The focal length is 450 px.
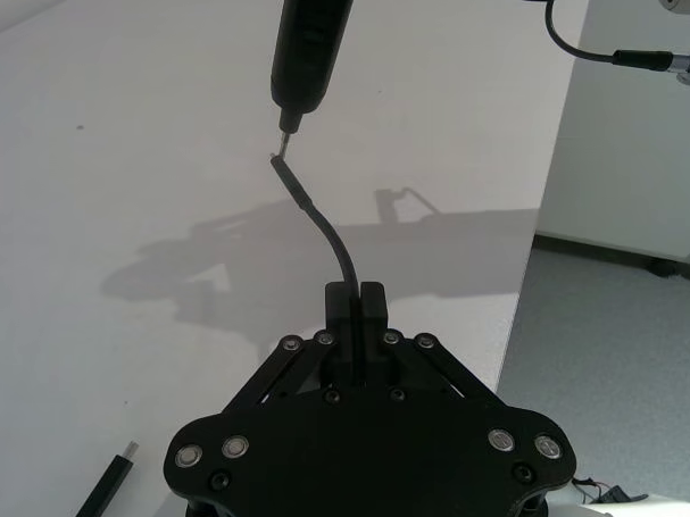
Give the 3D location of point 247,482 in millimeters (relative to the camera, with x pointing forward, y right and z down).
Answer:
(93, -20, 47)

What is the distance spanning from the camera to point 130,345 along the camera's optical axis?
11.04 inches

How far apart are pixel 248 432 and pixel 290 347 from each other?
4.2 centimetres

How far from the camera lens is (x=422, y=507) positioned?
0.290 feet

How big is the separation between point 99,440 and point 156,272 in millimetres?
111

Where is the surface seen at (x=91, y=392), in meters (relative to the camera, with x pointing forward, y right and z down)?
(0.265, -0.151, 0.080)

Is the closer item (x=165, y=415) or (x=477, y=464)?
(x=477, y=464)

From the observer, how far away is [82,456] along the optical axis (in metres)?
0.244

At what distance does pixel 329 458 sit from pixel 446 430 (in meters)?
0.028

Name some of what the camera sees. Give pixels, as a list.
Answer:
- cable [322,224]

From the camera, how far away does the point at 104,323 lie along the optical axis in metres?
0.289

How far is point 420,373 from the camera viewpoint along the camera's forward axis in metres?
0.134

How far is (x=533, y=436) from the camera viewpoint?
0.103 m

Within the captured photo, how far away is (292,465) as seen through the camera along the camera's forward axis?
0.096m

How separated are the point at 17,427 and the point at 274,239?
0.191 metres

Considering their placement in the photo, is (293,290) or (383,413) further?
(293,290)

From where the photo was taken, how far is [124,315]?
29.2 cm
